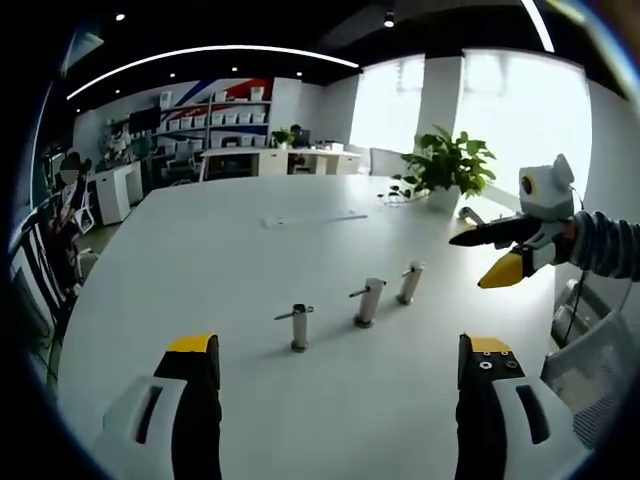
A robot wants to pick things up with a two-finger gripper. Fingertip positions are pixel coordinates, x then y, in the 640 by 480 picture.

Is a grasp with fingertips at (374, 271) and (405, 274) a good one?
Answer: No

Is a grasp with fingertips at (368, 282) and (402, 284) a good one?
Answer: No

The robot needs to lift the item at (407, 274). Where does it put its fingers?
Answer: [[396, 277], [421, 285]]

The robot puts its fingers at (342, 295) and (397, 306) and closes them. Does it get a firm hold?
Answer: Yes

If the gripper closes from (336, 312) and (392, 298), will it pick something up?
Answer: Yes

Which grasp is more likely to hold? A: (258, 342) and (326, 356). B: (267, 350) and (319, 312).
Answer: B

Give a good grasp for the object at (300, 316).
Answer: [[266, 322], [328, 332]]

